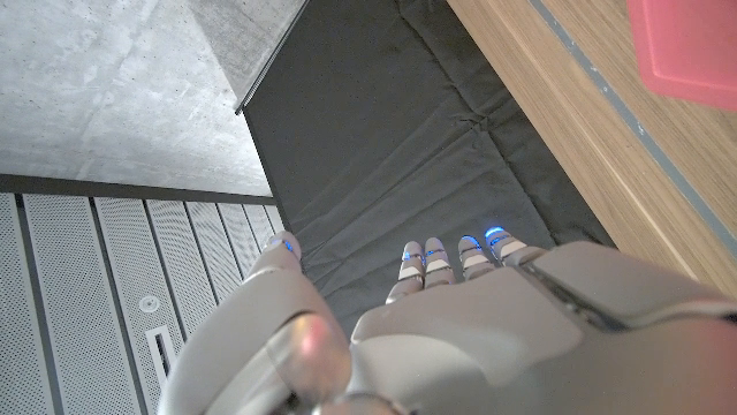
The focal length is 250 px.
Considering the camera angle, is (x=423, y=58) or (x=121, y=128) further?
(x=121, y=128)

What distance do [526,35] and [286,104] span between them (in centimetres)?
91.2

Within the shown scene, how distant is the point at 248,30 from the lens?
987mm

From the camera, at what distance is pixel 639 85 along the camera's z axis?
227 mm

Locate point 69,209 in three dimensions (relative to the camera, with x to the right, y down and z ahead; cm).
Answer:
(-128.0, -4.3, 108.9)

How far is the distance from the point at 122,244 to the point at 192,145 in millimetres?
527

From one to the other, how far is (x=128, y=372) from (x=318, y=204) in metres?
0.957

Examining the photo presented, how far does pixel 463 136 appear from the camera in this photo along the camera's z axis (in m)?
0.668

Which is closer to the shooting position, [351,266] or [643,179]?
[643,179]

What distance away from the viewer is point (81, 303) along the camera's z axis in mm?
980

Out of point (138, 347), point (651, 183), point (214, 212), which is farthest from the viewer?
point (214, 212)

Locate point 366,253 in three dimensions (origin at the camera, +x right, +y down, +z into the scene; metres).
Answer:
(-0.010, 0.100, 0.848)

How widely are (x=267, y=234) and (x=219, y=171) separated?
528mm

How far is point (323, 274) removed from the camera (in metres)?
0.938

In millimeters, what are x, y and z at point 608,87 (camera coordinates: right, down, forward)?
(247, -127, 264)

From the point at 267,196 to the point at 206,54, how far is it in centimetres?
118.9

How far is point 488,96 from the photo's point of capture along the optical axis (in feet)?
2.062

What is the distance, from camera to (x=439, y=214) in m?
0.721

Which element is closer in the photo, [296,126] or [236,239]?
[296,126]

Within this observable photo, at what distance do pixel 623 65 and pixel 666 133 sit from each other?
68mm

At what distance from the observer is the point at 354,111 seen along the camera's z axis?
858mm

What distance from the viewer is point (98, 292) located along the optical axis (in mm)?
1035

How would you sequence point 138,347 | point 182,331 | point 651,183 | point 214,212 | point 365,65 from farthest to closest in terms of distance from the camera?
point 214,212
point 182,331
point 138,347
point 365,65
point 651,183
